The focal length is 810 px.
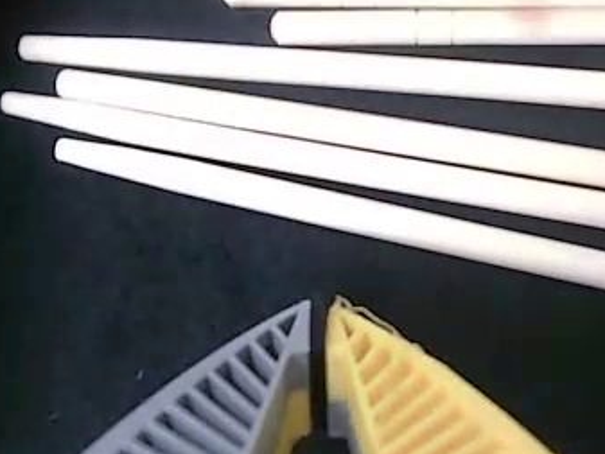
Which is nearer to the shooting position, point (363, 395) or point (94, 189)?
point (363, 395)

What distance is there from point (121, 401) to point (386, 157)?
6.1 cm

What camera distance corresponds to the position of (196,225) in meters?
0.140

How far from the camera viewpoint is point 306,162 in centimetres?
13.5

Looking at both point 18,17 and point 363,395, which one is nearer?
point 363,395

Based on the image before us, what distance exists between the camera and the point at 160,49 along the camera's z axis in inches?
5.56

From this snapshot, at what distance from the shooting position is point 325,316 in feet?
0.445

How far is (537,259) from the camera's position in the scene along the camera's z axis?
0.127 m

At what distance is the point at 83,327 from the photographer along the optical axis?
144 mm

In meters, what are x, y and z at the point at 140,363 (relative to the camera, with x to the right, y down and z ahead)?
(-0.027, 0.023, 0.142)

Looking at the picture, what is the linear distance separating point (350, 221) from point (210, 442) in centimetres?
4.8

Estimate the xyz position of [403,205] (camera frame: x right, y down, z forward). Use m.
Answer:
(0.017, -0.004, 0.134)

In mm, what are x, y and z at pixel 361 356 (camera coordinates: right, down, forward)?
(9, 19, 118)

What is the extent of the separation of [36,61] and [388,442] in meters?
0.092

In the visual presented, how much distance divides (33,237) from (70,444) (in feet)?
0.118

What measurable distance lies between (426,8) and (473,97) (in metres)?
0.017

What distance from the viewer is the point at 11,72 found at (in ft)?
0.483

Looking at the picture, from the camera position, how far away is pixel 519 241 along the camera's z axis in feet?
0.420

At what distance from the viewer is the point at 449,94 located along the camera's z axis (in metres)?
0.132
